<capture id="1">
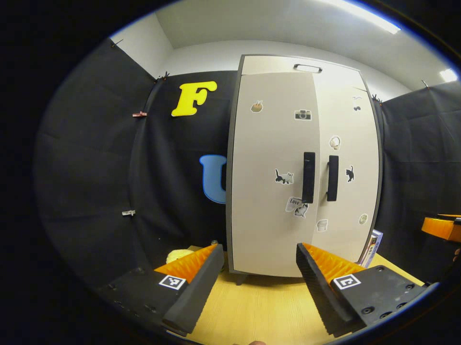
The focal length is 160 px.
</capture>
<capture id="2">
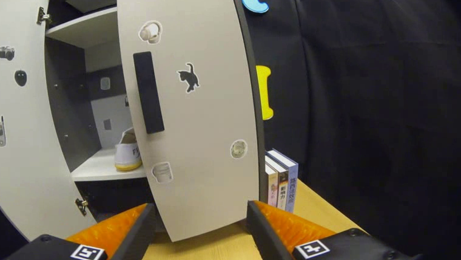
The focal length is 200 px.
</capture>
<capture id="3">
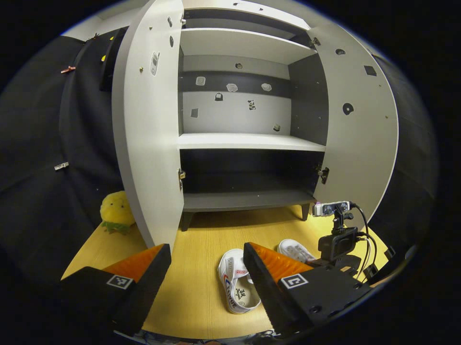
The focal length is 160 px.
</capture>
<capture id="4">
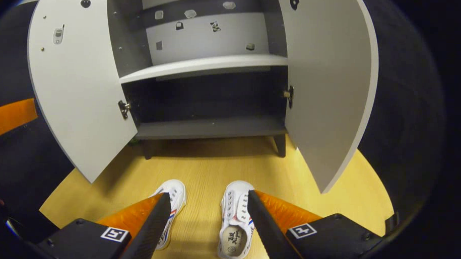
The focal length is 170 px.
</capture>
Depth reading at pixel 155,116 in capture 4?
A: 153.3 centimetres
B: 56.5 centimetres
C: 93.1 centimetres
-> B: 56.5 centimetres
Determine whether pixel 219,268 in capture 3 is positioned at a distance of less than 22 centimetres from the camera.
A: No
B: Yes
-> A: No
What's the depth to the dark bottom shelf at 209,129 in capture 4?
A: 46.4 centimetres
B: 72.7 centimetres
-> A: 46.4 centimetres
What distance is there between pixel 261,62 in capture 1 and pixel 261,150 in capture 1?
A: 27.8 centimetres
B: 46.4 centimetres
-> B: 46.4 centimetres
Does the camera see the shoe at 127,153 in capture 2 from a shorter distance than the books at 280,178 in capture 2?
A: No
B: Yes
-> B: Yes
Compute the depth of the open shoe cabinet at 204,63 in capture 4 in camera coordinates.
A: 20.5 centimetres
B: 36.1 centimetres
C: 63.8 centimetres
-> B: 36.1 centimetres
